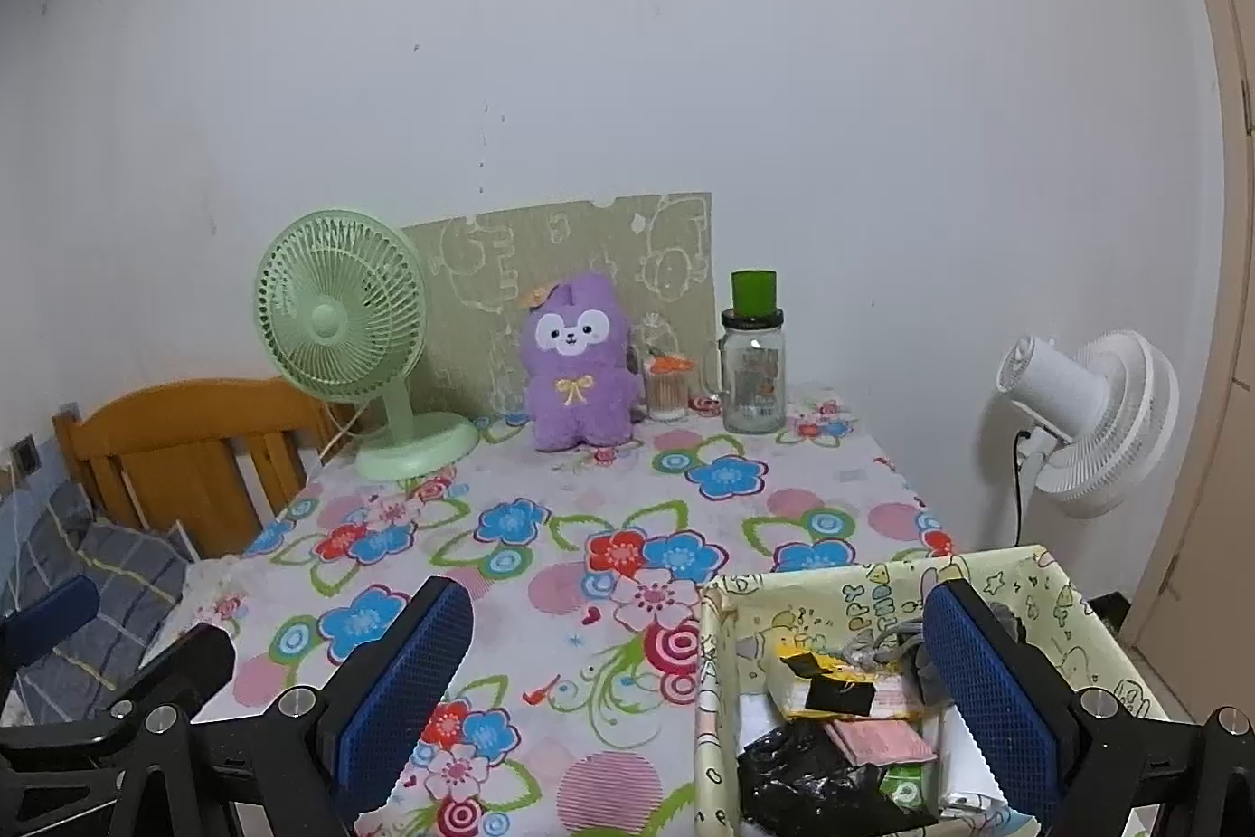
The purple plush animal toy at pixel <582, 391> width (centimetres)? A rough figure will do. Just about 12 cm.
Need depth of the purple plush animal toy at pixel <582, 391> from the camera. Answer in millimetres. Close to 629 mm.
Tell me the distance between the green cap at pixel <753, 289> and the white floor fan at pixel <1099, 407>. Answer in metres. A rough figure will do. The distance is about 0.51 m.
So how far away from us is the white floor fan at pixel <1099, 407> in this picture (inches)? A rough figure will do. Maybe 24 in.
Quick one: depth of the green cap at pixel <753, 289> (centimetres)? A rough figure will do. Roughly 60 cm from the viewpoint.
